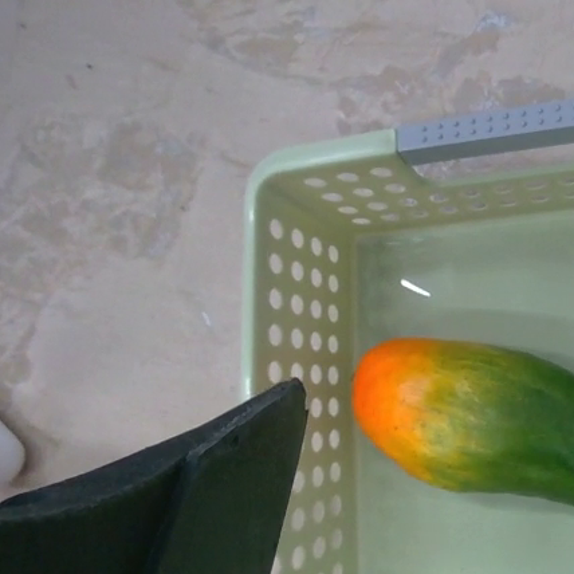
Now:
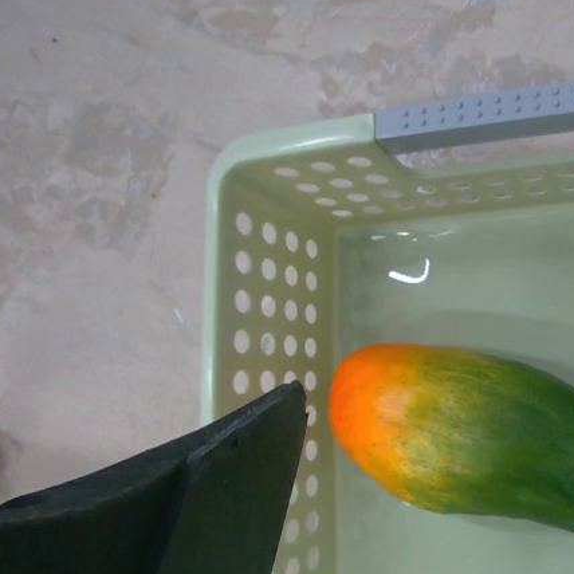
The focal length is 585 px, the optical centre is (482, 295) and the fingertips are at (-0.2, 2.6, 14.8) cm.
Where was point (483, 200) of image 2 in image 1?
[491, 207]
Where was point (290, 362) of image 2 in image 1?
[315, 357]
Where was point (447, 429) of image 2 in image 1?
[463, 412]
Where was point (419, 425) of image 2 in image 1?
[437, 409]
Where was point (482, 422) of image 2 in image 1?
[494, 405]
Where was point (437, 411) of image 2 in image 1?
[454, 395]
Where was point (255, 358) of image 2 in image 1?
[286, 351]
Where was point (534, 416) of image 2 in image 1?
[541, 399]
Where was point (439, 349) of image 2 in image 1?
[452, 342]
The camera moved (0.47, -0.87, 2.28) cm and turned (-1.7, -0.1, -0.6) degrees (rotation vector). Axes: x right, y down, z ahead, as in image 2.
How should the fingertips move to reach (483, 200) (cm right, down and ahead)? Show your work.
In image 1: (491, 207)
Lens distortion: small
With the camera's turn undone = (491, 207) rotated by (1.7, 0.1, 0.6) degrees = (493, 189)
Shift in y = 189 − 200 = -11 px
Pixels from centre = 189 − 295 = -106 px
Depth = (focal length × move down − pixels from centre × move ahead) ÷ shift = (585 × (-0.87) − (-106) × 2.28) ÷ (-11) = (-508.95 − (-241.68)) ÷ (-11) = -267.27 ÷ (-11) = 24.3 cm
Right of the camera = (x − centre x) × depth ÷ focal length = (483 − 482) × 24.3 ÷ 585 = 0.0 cm
Down from the camera = (y − centre y) × depth ÷ focal length = (200 − 295) × 24.3 ÷ 585 = -3.9 cm
From the fingertips = (right, down, depth) − fingertips = (0.0, -3.9, 24.3) − (-0.2, 2.6, 14.8) = (0.2, -6.5, 9.5) cm
Would the fingertips close on that exact spot? no
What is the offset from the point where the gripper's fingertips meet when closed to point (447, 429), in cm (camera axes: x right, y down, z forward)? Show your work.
In image 1: (463, 412)
Lens distortion: small
With the camera's turn undone = (463, 412) rotated by (1.7, 0.1, 0.6) degrees = (463, 394)
Shift in y = 394 − 429 = -35 px
Pixels from centre = 394 − 295 = 99 px
Depth = (focal length × move down − pixels from centre × move ahead) ÷ shift = (585 × (-0.87) − 99 × 2.28) ÷ (-35) = (-508.95 − 225.72) ÷ (-35) = -734.67 ÷ (-35) = 21.0 cm
Right of the camera = (x − centre x) × depth ÷ focal length = (447 − 482) × 21.0 ÷ 585 = -1.3 cm
Down from the camera = (y − centre y) × depth ÷ focal length = (429 − 295) × 21.0 ÷ 585 = 4.8 cm
From the fingertips = (right, down, depth) − fingertips = (-1.3, 4.8, 21.0) − (-0.2, 2.6, 14.8) = (-1.1, 2.2, 6.2) cm
Would the fingertips close on that exact spot? no
